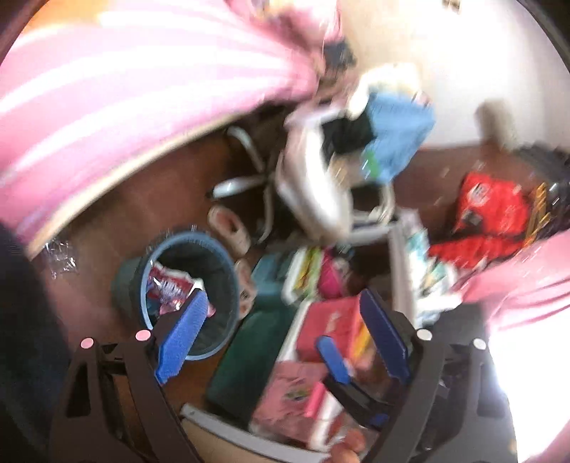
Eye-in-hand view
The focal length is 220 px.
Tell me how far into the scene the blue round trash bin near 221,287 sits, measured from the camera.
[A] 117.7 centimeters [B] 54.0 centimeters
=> B
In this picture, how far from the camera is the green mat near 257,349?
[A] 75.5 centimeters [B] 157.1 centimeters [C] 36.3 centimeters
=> A
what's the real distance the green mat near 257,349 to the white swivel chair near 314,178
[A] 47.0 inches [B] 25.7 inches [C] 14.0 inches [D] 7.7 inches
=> B
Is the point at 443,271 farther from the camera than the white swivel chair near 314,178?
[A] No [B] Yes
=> B
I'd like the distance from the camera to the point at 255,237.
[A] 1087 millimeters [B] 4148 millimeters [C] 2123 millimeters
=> A
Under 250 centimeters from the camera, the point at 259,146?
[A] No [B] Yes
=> B
